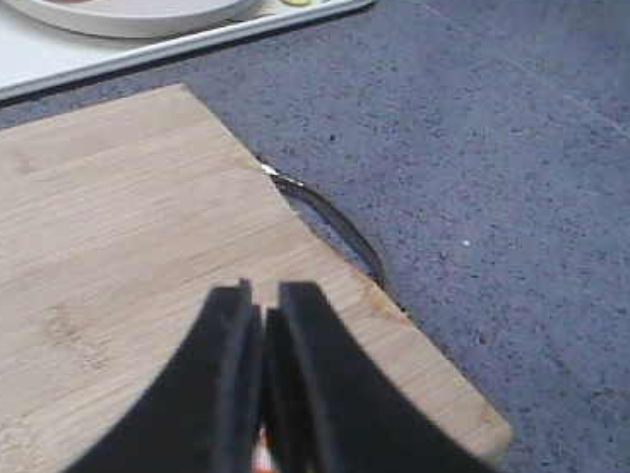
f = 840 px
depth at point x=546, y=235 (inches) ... 16.3
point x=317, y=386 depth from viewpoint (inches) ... 3.6
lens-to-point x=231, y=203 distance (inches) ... 14.7
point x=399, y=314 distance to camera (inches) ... 13.5
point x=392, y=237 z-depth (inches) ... 15.6
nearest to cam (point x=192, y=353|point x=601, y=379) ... point x=192, y=353
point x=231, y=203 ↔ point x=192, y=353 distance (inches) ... 10.9
